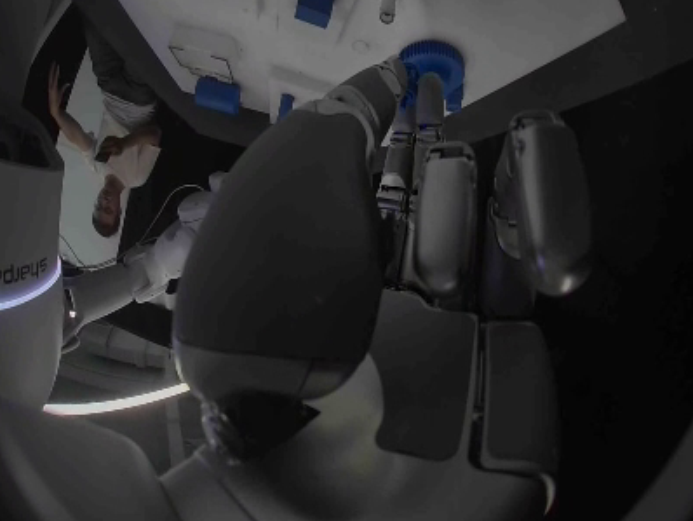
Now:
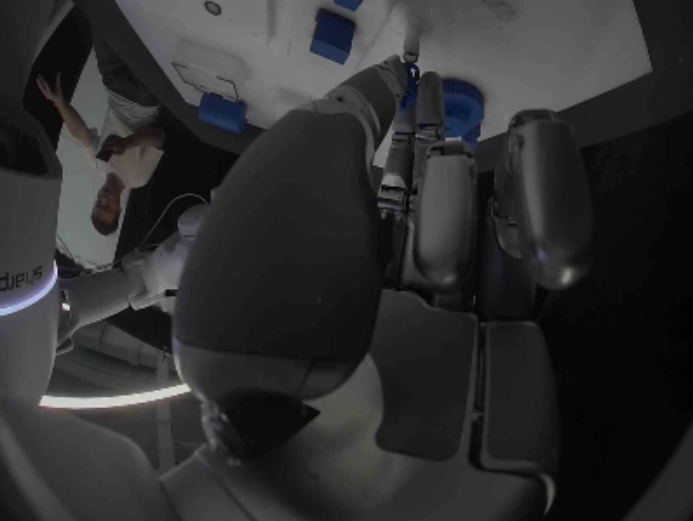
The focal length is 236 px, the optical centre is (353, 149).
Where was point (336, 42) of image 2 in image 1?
[318, 7]
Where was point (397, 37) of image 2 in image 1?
[375, 1]
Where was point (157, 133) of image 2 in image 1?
[154, 131]
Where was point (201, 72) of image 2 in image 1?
[196, 53]
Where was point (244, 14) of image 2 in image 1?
out of view
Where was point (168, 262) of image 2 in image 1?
[169, 250]
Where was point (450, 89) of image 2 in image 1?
[429, 51]
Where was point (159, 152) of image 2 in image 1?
[156, 149]
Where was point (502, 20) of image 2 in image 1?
out of view
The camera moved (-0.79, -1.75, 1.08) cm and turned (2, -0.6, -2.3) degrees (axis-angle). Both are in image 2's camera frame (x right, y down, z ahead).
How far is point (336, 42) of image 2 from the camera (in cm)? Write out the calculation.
Same point in image 1: (318, 7)
Lens distortion: too large to triangulate
Depth ≈ 12.1 cm
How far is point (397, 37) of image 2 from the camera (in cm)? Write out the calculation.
Same point in image 1: (375, 1)
Lens distortion: too large to triangulate
Depth ≈ 13.7 cm
